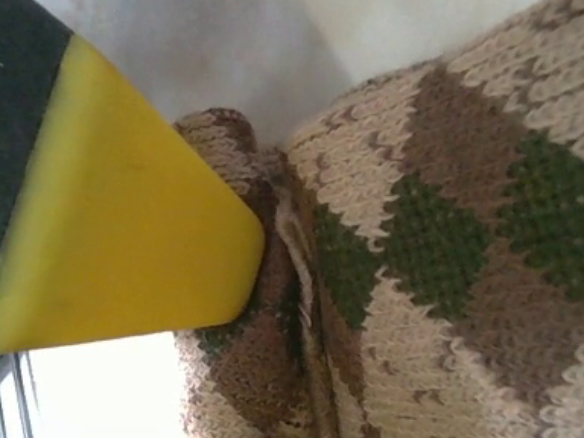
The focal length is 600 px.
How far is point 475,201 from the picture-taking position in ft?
0.22

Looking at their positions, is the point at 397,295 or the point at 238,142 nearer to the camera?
the point at 397,295

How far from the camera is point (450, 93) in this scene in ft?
0.23

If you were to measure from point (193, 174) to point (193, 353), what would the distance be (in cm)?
3.2

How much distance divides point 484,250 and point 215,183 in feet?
0.11

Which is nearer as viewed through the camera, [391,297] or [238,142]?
[391,297]

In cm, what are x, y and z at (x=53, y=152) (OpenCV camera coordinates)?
(-2.4, -0.7, 6.0)

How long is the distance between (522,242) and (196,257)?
0.04 m

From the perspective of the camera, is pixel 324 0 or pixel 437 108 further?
pixel 324 0

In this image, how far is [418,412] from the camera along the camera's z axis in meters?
0.07

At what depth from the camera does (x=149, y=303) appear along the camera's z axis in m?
0.07

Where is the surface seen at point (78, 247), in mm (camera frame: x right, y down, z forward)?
(-23, 3, 62)

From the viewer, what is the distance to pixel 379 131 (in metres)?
0.08

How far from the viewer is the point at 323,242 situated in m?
0.09

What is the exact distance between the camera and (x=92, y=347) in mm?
169

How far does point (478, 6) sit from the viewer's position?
0.274ft

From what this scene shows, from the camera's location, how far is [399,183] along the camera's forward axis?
75 millimetres

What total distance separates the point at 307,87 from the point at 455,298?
5.2 centimetres

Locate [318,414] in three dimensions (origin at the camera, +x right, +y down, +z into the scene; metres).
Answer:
(0.004, 0.030, 0.089)

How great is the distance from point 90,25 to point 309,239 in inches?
4.74

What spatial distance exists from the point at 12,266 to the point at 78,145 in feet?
0.05
